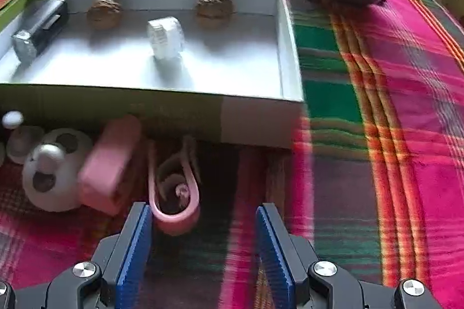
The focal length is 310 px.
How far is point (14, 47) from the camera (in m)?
0.207
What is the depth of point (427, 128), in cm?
16.8
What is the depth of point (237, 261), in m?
0.125
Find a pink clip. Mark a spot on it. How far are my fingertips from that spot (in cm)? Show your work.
Where the fingertips would meet: at (203, 218), depth: about 12.9 cm
Pink clip: at (177, 176), depth: about 14.1 cm
Forward = object depth - fingertip depth = 14.1 - 12.9 = 1.2 cm
Right of the fingertips: about -1.2 cm
Down from the fingertips: about -1.7 cm
Straight-line distance = sqrt(forward^2 + right^2 + down^2) = sqrt(1.2^2 + (-1.2)^2 + (-1.7)^2) = 2.4 cm
